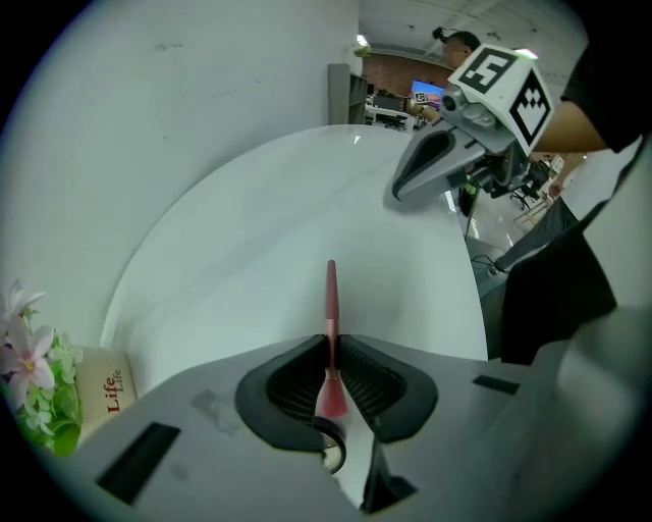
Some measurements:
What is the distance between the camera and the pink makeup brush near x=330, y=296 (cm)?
I'd say 12.7 cm.
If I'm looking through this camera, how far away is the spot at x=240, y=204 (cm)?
It's about 21.5 cm away.
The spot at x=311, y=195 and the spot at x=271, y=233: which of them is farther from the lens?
I think the spot at x=311, y=195.
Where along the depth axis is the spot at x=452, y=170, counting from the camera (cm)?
Depth: 11.0 cm.
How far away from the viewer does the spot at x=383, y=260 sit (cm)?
Looks like 16.0 cm.
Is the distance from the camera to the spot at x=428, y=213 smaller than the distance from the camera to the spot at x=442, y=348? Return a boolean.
false
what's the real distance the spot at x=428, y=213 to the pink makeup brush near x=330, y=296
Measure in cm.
Somewhere around 19.3 cm.
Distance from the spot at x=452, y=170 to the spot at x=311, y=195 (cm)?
approx 18.1 cm
